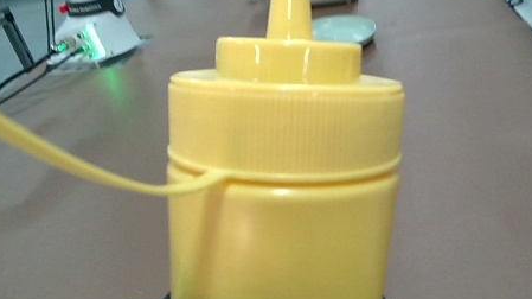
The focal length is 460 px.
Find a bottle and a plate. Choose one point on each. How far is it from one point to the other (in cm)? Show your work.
Bottle: pixel (279, 249), depth: about 9.4 cm
Plate: pixel (333, 27), depth: about 106.9 cm
Difference across the image: about 24.3 cm
Depth difference = 106.9 - 9.4 = 97.5 cm
Total distance = sqrt(difference across the image^2 + depth difference^2) = sqrt(24.3^2 + 97.5^2) = 100.5 cm
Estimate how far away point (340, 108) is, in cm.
9.0
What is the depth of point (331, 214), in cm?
9.3
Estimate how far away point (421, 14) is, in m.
1.114
